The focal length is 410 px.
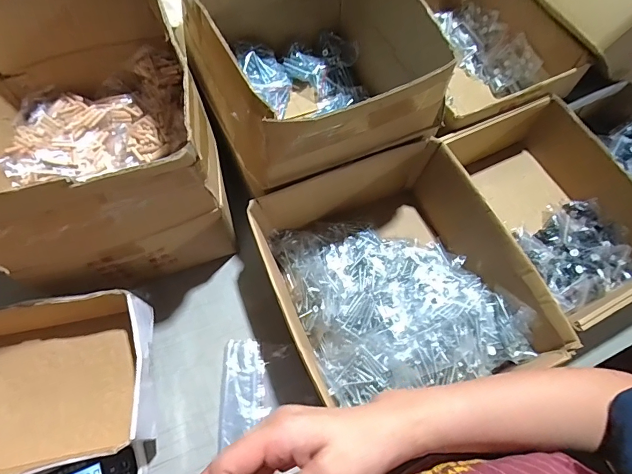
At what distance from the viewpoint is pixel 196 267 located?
0.57 meters

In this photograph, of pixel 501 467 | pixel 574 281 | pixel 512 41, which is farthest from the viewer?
pixel 512 41

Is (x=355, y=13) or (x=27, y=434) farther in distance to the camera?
(x=355, y=13)

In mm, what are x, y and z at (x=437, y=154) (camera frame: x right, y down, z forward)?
(162, -110, 542)

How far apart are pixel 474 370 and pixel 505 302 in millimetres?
102

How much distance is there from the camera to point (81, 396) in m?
0.48

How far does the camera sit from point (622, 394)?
32.1cm

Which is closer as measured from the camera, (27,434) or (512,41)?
(27,434)

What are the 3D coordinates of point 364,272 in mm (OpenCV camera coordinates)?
(63, 46, 535)

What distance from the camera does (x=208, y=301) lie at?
0.56 meters

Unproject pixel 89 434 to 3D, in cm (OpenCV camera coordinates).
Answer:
(-25.6, 22.3, 46.2)

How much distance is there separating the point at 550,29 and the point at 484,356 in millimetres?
528

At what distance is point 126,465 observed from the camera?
458 mm

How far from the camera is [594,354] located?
610 mm

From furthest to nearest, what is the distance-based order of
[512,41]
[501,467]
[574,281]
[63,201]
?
[512,41] > [574,281] > [63,201] > [501,467]

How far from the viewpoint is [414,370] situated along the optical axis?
0.44 meters

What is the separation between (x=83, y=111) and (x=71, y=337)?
335 mm

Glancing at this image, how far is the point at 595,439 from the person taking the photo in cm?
31.4

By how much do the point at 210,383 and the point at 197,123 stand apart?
317 mm

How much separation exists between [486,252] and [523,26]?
0.43m

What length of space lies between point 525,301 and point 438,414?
24.0 cm

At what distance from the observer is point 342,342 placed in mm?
486

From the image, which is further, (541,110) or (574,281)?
(541,110)
